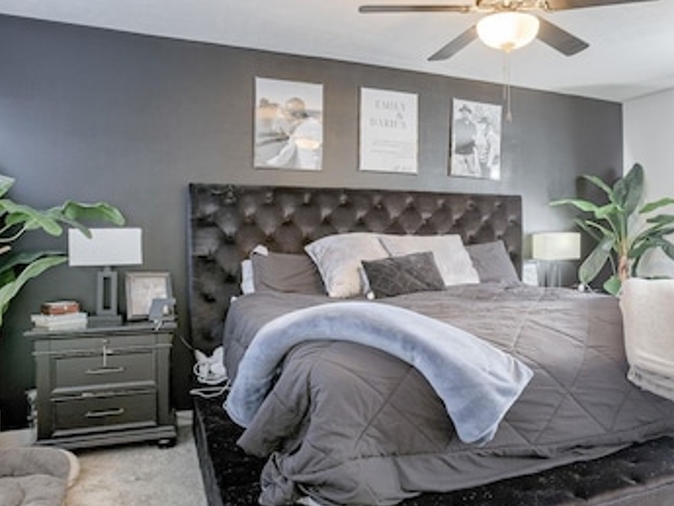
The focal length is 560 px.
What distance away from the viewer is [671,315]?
75.9 inches

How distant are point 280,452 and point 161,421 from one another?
1746 millimetres

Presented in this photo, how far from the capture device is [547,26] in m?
2.41

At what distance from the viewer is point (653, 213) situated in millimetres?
4563

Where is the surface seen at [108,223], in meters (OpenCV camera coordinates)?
(-1.33, -0.17, 3.65)

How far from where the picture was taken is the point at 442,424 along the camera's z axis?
1631mm

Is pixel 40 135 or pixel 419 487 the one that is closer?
pixel 419 487

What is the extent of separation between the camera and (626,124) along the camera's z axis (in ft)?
15.9

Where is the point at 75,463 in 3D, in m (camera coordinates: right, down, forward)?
(-1.18, 0.98, 2.84)

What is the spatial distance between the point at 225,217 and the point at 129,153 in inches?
26.5

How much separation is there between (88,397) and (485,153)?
3.20 meters

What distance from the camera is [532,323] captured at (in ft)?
6.89

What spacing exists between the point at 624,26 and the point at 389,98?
1686 mm

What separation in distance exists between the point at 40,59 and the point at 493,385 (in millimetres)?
3282

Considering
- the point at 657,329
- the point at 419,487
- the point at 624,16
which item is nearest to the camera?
the point at 419,487

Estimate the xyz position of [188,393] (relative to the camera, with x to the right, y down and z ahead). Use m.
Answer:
(-0.90, 0.88, 3.71)

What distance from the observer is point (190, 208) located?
3761 millimetres

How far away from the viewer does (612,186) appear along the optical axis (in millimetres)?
4806

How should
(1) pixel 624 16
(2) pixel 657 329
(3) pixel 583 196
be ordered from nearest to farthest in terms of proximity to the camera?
(2) pixel 657 329 → (1) pixel 624 16 → (3) pixel 583 196

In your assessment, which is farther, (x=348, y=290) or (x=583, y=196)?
(x=583, y=196)

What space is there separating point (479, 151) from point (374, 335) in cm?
309

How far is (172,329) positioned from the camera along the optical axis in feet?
10.9
